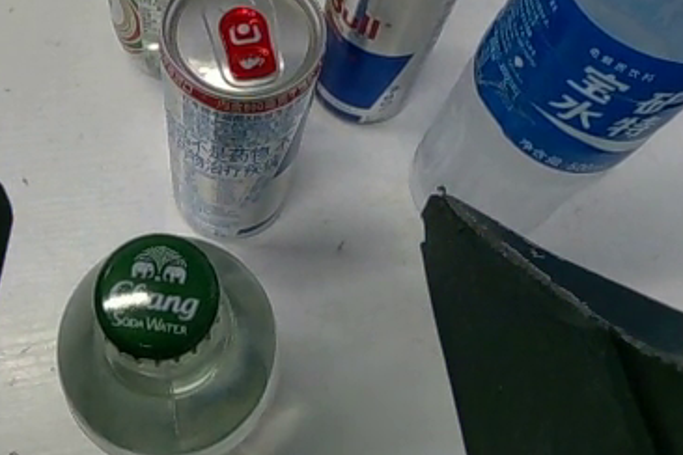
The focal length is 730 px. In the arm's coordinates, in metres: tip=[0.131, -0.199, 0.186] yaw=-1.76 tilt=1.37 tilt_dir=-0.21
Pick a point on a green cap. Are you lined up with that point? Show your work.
Green cap: at (155, 286)
Where the gripper would land if lowered straight down: (189, 364)
Error right in the picture ≈ -0.011 m
Error up in the picture ≈ -0.013 m (measured in the arm's xy plane; from this camera angle, the point appears above the landing spot)
Picture right, in the arm's axes = (cos(yaw), sin(yaw)) = (cos(-1.76), sin(-1.76)) = (-0.188, -0.982)
Picture up, in the arm's axes = (-sin(yaw), cos(yaw)) = (0.982, -0.188)
Move = error right · picture right + error up · picture up = -0.011 · (-0.188, -0.982) + (-0.013) · (0.982, -0.188) = (-0.011, 0.013) m
Goal = tip + move = (0.131, -0.199) + (-0.011, 0.013) = (0.120, -0.186) m
Distance to move = √((-0.011)² + 0.013²) = 0.017 m
Lined up (within 0.02 m)? 0.017 < 0.02, so yes
